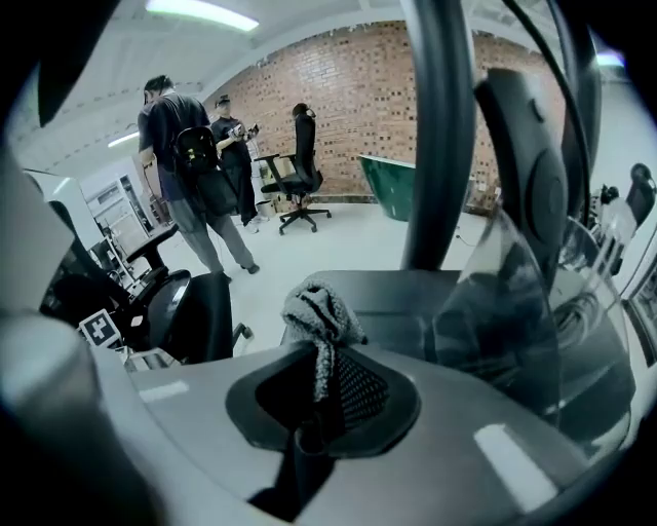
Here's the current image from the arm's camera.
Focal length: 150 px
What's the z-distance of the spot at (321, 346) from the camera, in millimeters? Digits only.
93

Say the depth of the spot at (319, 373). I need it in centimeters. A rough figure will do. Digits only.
9

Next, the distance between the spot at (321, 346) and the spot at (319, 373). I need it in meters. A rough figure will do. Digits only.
0.02

